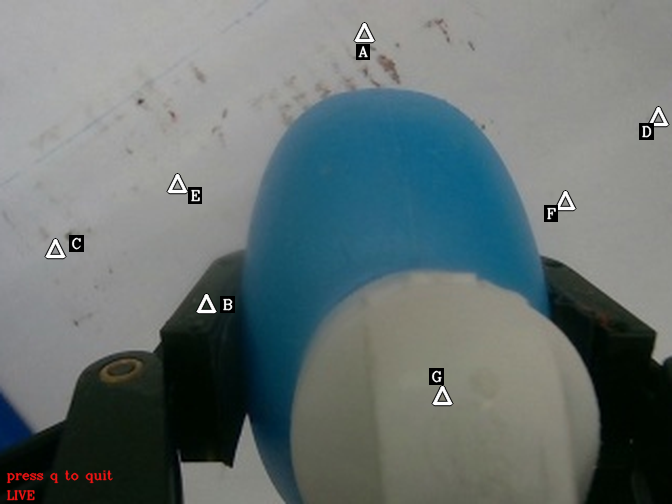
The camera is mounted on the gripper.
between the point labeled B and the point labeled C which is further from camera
the point labeled C
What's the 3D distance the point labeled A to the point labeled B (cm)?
19.7 cm
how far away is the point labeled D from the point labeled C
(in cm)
32.0 cm
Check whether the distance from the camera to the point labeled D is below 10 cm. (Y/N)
N
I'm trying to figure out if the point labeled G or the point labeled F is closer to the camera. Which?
the point labeled G
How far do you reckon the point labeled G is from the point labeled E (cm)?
21.7 cm
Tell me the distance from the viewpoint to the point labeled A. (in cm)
23.0 cm
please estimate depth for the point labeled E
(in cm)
22.9 cm
